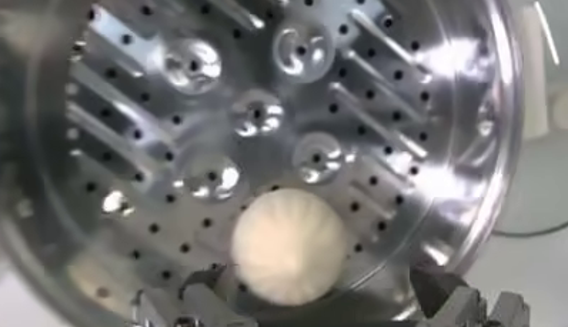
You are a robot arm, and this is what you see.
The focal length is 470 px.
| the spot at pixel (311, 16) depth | 12.1in |
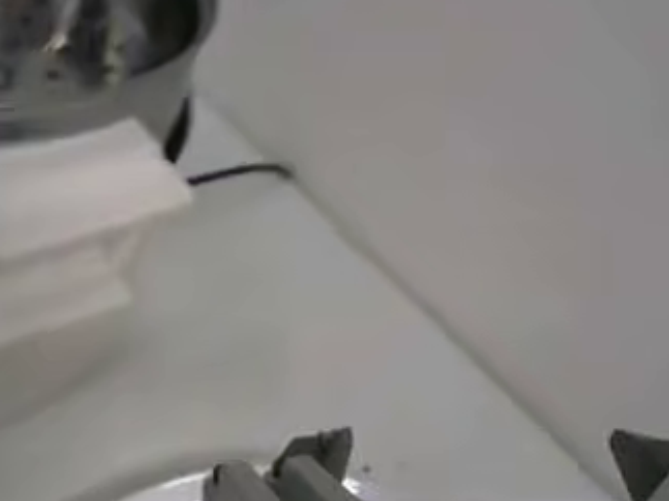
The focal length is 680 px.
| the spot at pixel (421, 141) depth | 22.0in |
